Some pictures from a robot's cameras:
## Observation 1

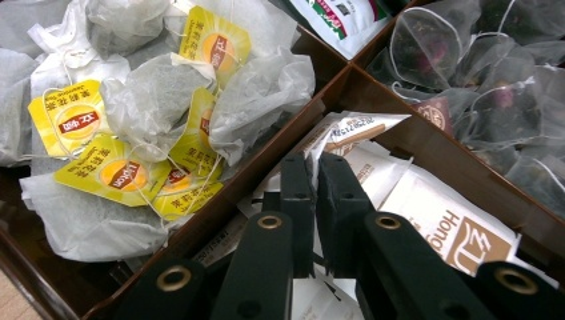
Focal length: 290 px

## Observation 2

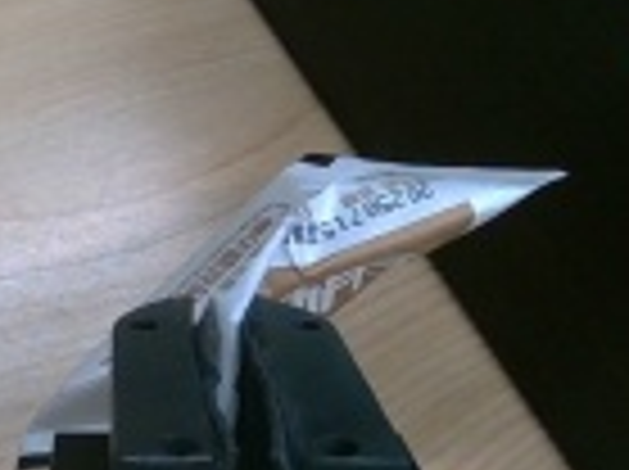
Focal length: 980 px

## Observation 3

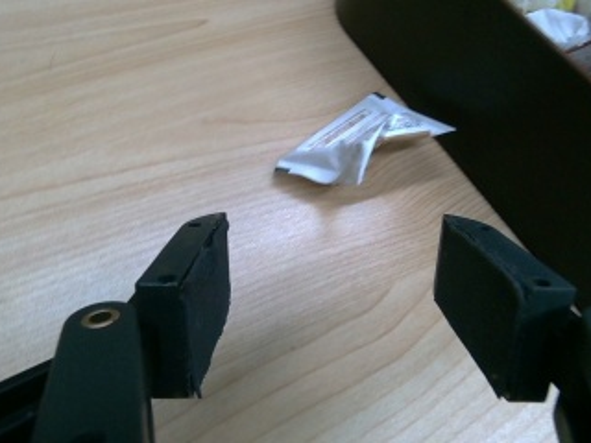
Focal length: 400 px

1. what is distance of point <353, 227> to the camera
From the look of it, point <353, 227> is 6.2 inches from the camera.
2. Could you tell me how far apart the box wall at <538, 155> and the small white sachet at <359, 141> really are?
Between the box wall at <538, 155> and the small white sachet at <359, 141>, the distance is 2.5 inches.
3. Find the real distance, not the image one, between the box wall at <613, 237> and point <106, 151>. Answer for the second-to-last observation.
The vector from the box wall at <613, 237> to point <106, 151> has a length of 3.2 inches.
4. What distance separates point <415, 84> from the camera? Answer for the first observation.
The range from the camera to point <415, 84> is 5.7 inches.
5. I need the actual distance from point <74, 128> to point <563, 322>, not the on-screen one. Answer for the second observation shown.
From point <74, 128> to point <563, 322> it is 3.4 inches.
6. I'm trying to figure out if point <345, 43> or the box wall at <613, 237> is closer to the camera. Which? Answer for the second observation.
Between point <345, 43> and the box wall at <613, 237>, the one closer to the camera is the box wall at <613, 237>.
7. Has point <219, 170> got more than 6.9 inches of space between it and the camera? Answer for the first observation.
no
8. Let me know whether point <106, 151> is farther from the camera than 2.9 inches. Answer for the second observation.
yes
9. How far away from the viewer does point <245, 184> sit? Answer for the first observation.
The distance from the camera to point <245, 184> is 4.6 inches.
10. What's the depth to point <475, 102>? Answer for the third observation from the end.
The range from the camera to point <475, 102> is 5.2 inches.
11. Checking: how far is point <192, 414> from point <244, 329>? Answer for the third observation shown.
Point <192, 414> and point <244, 329> sit about 1.2 inches from each other.
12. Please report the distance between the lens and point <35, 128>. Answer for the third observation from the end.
The camera sees point <35, 128> at a depth of 4.5 inches.
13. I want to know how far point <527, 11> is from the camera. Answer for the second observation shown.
The camera's distance to point <527, 11> comes out to 5.7 inches.
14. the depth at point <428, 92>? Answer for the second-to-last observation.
The z-distance from the camera to point <428, 92> is 6.5 inches.
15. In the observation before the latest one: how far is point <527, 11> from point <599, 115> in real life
Point <527, 11> lies at a distance from point <599, 115> of about 0.7 inches.
